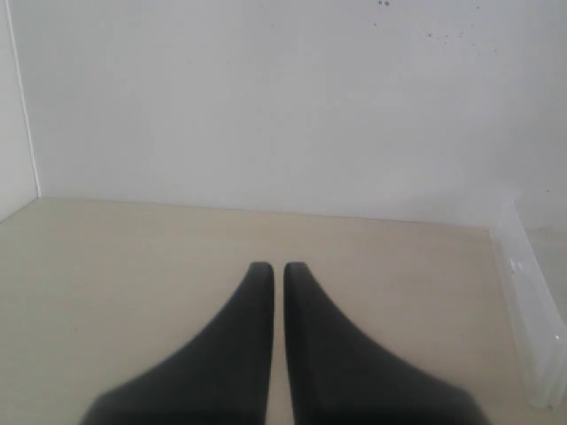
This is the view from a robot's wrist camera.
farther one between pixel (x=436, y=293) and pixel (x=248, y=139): Pixel (x=248, y=139)
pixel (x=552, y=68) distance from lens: 55 cm
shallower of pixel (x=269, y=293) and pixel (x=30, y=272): Pixel (x=269, y=293)
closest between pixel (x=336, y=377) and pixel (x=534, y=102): Pixel (x=336, y=377)
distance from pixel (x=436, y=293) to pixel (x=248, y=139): 32 cm
